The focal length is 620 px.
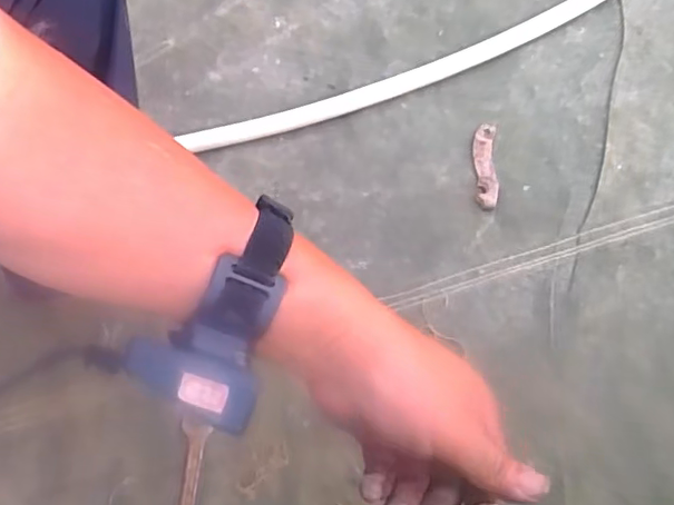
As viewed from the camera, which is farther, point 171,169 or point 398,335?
point 398,335

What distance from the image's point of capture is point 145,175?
0.285 m

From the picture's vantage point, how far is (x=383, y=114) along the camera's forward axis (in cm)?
69.6

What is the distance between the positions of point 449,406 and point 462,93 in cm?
46.7

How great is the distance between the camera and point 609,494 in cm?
57.6

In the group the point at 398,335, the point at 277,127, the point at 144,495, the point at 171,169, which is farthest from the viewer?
the point at 277,127

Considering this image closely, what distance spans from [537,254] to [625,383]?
14.7 centimetres

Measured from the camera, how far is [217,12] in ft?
2.435

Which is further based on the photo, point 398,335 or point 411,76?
point 411,76

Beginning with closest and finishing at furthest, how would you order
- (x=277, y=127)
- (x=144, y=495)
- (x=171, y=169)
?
(x=171, y=169) < (x=144, y=495) < (x=277, y=127)

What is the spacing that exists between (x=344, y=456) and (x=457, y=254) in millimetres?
231

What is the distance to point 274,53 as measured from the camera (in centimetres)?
72.8

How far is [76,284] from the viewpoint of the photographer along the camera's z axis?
0.301m

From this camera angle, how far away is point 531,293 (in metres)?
0.629

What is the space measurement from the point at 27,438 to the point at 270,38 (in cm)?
50.5

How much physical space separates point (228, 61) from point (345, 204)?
0.228m

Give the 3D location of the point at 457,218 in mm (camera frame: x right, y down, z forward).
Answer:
(126, -36, 657)

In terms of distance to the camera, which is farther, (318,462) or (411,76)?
(411,76)

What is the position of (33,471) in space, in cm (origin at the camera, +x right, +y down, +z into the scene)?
(-29.2, 21.1, 59.5)

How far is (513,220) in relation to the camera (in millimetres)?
655

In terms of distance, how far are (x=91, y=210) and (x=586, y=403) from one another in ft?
1.596

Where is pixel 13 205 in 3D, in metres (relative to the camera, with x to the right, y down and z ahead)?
(-0.138, -0.020, 0.264)

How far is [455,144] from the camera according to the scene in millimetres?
684
